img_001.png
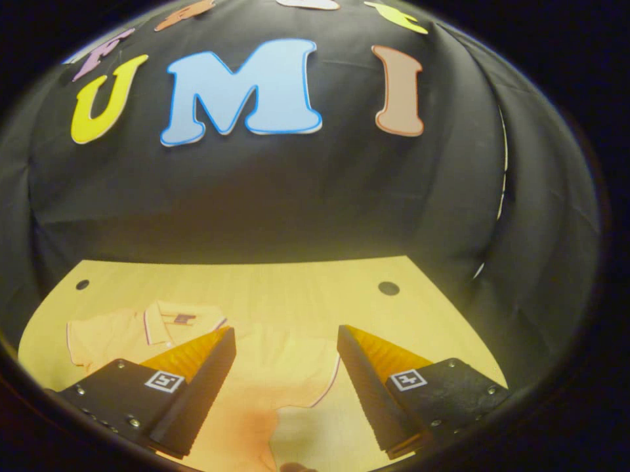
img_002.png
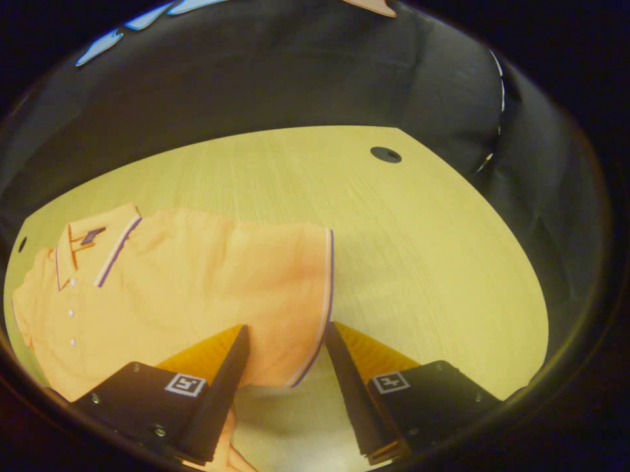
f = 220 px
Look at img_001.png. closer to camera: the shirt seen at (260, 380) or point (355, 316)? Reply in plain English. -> Between the shirt seen at (260, 380) and point (355, 316), the lens is nearest to the shirt seen at (260, 380).
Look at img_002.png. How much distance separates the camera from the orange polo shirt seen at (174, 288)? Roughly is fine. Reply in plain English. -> The orange polo shirt seen at (174, 288) lies at roughly 16 cm from the camera.
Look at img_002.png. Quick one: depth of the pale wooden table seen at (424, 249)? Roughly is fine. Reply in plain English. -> Seen from the camera, the pale wooden table seen at (424, 249) lies at a depth of 20 cm.
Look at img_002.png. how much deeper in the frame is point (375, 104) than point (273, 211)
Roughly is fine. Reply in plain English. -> The depth of point (375, 104) exceeds that of point (273, 211) by 21 cm.
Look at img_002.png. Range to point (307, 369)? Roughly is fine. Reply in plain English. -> Point (307, 369) is at a depth of 12 cm.
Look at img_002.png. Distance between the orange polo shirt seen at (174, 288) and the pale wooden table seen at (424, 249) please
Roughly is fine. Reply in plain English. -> Taking depth into account, the orange polo shirt seen at (174, 288) and the pale wooden table seen at (424, 249) are 25 cm apart.
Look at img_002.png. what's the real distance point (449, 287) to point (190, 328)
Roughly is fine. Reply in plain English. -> In the real scene, point (449, 287) and point (190, 328) are separated by 24 cm, point to point.
